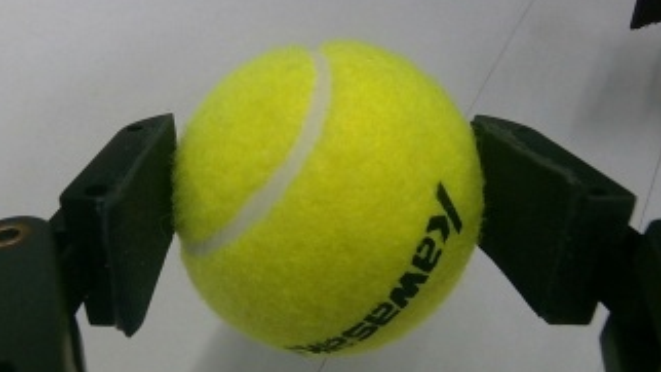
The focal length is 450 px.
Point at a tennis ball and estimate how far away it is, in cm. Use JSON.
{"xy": [327, 181], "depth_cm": 7.7}
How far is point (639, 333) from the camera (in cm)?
6.9
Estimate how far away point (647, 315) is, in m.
0.068
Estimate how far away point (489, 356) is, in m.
0.169
